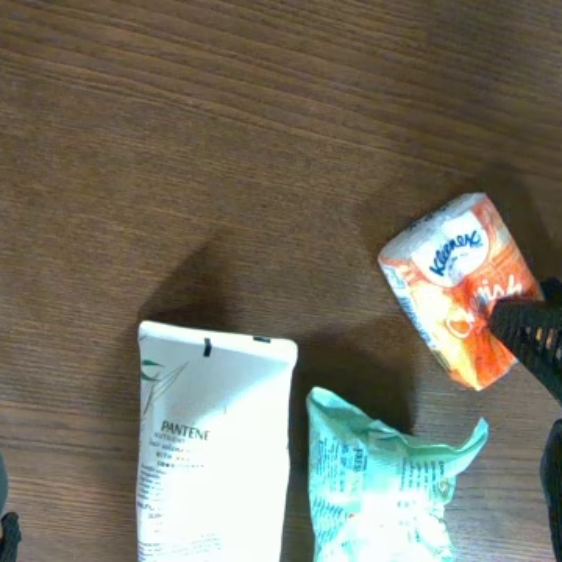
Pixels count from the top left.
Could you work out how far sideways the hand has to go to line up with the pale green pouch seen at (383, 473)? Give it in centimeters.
Right by 5.0 centimeters
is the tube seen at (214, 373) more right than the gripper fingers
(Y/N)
N
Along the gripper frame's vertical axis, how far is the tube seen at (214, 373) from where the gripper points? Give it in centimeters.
Down by 5.1 centimeters
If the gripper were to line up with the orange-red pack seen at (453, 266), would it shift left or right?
Right
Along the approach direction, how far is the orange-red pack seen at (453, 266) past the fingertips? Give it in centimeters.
12.6 centimeters
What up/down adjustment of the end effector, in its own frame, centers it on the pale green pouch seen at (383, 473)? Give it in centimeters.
Down by 8.7 centimeters
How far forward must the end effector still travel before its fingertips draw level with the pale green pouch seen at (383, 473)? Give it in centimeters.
7.8 centimeters
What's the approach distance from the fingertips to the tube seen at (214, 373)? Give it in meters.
0.097 meters
